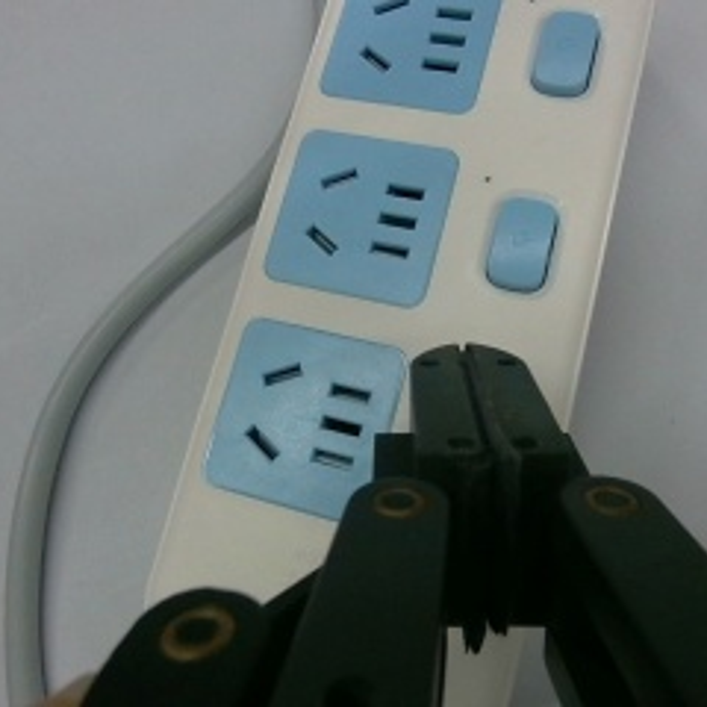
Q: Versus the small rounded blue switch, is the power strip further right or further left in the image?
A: left
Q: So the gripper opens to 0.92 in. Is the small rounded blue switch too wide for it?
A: nope
